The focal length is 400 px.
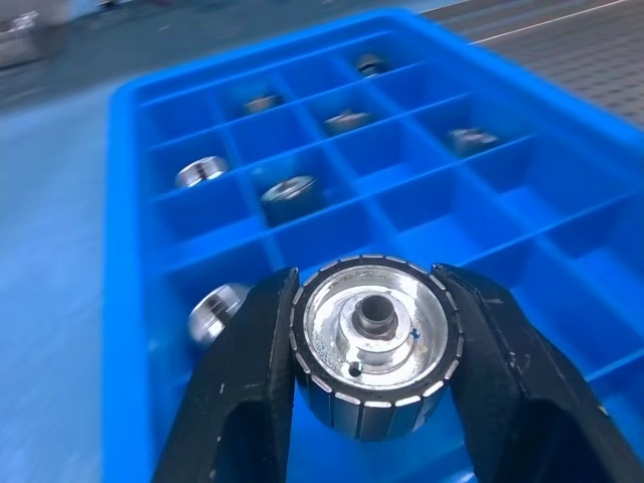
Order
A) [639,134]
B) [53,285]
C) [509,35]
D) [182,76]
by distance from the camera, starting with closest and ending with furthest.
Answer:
[639,134] < [53,285] < [182,76] < [509,35]

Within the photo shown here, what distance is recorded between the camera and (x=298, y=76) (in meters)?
0.32

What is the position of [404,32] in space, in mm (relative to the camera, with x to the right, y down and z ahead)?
(63, -163, 300)

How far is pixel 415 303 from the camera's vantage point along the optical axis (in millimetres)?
89

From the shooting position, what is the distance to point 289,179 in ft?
0.75

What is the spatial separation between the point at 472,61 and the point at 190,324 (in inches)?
8.66

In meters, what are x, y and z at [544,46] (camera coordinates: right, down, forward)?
(0.218, -0.194, 0.381)

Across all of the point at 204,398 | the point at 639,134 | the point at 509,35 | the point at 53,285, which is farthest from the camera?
the point at 509,35

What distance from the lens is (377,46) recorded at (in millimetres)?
323

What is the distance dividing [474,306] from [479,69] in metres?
0.21

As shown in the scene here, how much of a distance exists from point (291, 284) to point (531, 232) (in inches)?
4.85

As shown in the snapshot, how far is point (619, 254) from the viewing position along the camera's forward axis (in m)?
0.18

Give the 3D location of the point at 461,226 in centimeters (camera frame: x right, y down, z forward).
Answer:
(7.5, -1.0, 21.2)

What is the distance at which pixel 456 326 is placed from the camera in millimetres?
82

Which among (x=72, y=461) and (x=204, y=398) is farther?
(x=72, y=461)

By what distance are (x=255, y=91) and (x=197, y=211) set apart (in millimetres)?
135

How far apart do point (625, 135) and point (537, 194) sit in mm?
52

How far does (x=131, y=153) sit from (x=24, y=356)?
0.13 metres

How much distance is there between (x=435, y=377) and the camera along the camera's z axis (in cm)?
7.6

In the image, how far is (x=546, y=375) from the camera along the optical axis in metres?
0.06

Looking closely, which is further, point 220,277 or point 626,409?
point 220,277

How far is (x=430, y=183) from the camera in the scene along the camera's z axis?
0.20 m

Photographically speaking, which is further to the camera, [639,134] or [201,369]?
[639,134]
